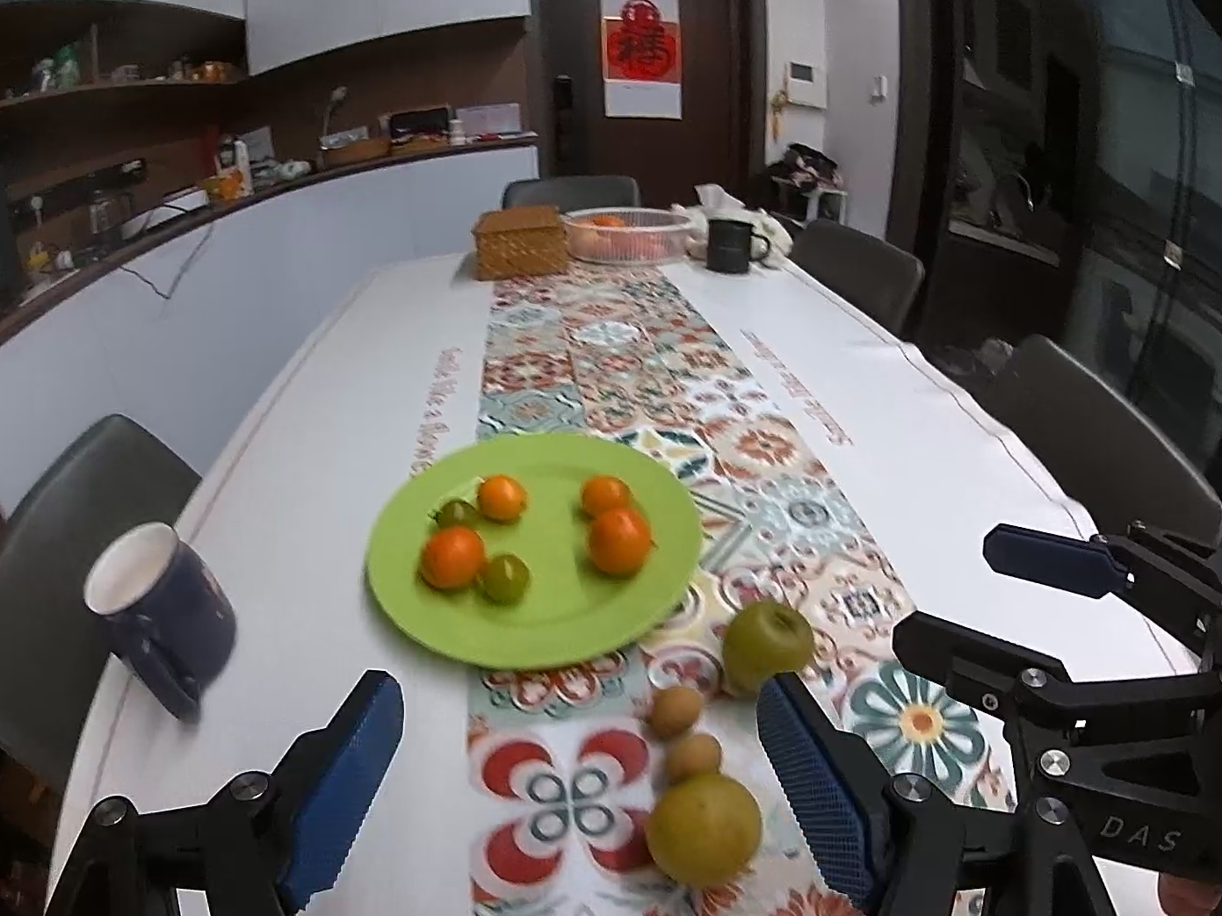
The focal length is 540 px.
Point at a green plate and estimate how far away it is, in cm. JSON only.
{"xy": [574, 614], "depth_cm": 31.1}
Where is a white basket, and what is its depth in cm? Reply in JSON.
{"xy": [647, 234], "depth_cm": 85.4}
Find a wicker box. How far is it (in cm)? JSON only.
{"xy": [515, 241], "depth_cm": 81.3}
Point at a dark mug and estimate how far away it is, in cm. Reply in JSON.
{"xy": [729, 237], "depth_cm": 81.7}
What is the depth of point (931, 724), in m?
0.246
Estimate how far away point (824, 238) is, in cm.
85.3
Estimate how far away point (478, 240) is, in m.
0.804
